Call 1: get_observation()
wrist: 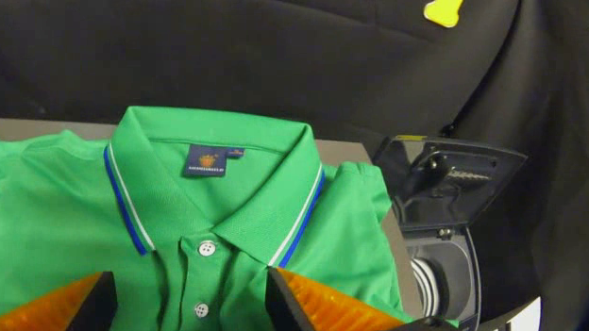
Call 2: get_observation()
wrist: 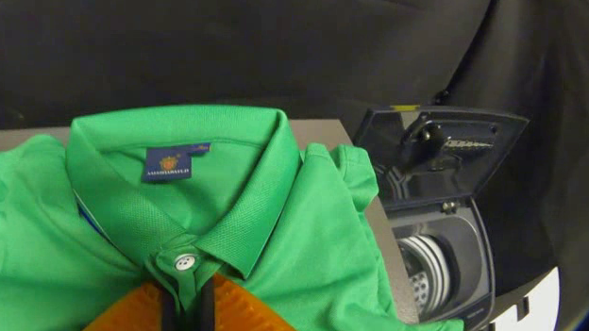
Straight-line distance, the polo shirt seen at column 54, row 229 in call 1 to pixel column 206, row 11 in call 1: 568 mm.
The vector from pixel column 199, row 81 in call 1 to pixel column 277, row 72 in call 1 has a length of 191 mm.
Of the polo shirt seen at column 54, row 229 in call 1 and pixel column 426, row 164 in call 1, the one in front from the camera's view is the polo shirt seen at column 54, row 229 in call 1.
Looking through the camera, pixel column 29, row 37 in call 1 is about 423 mm away.
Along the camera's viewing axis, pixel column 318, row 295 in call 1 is 122 mm out.
